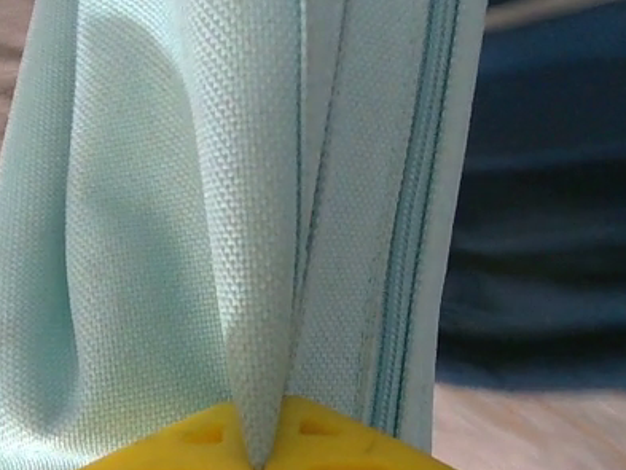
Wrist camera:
please estimate depth for the pencil case at pixel <215, 133>
A) 83 mm B) 244 mm C) 48 mm D) 142 mm
Answer:
A)
please estimate depth for the spot at pixel <588, 121>
A) 287 mm B) 136 mm
Answer:
A)
please estimate depth for the spot at pixel <155, 387>
A) 143 mm B) 70 mm C) 100 mm
Answer:
C)
